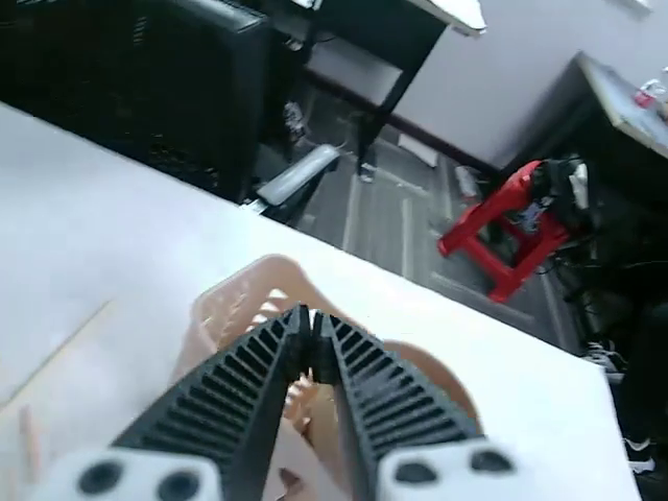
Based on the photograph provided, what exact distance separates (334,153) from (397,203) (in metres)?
1.142

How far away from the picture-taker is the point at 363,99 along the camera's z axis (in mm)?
2231

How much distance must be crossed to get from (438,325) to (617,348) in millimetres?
1646

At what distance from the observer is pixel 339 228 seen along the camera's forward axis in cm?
172.5

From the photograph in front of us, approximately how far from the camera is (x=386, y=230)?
72.63 inches

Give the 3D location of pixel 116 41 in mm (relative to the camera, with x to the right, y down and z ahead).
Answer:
(-221, -204, 460)

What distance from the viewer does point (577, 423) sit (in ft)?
1.718

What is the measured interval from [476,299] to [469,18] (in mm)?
988

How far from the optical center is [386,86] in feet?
7.065

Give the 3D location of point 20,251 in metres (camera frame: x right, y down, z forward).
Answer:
(-0.248, 0.000, 0.363)

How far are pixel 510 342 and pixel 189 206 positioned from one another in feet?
1.294

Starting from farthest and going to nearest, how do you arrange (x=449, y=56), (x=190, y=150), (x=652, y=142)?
(x=449, y=56)
(x=652, y=142)
(x=190, y=150)

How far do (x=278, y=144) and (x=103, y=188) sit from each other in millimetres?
1438

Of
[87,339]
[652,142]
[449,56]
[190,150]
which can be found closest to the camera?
[87,339]

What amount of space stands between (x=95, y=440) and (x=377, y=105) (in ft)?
6.954

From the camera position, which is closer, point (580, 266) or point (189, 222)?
point (189, 222)

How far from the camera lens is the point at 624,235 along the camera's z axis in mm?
2171

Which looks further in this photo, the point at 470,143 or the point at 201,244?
the point at 470,143

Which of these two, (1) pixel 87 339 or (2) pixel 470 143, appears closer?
(1) pixel 87 339

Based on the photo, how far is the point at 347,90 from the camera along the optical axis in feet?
7.256

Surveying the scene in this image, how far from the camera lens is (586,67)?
1.854m

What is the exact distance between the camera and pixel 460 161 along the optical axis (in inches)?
93.79

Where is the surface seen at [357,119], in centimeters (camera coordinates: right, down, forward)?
(6.9, -63.8, 228.5)
